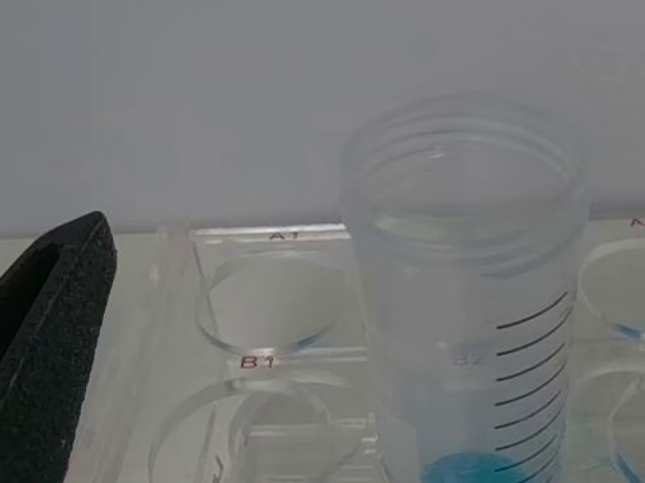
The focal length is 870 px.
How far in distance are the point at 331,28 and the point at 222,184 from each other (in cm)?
7.1

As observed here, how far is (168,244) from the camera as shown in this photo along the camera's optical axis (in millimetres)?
326

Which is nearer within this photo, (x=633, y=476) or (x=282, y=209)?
(x=633, y=476)

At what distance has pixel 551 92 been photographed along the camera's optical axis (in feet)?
0.932

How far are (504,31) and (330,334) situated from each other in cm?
10.9

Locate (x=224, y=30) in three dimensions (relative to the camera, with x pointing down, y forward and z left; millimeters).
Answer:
(-66, 278, 30)

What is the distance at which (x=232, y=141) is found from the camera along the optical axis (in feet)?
0.995

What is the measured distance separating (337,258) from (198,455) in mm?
88

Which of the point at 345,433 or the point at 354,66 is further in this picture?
the point at 354,66

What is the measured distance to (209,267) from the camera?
12.02 inches

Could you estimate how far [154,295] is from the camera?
0.324 metres

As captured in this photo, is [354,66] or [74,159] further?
[74,159]

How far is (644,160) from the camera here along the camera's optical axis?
0.297 metres

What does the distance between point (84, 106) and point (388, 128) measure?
0.103m

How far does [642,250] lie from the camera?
0.277 metres

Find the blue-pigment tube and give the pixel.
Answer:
(467,380)

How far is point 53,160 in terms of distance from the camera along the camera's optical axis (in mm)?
314

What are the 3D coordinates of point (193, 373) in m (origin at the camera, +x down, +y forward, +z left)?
(0.040, 0.263, 0.038)
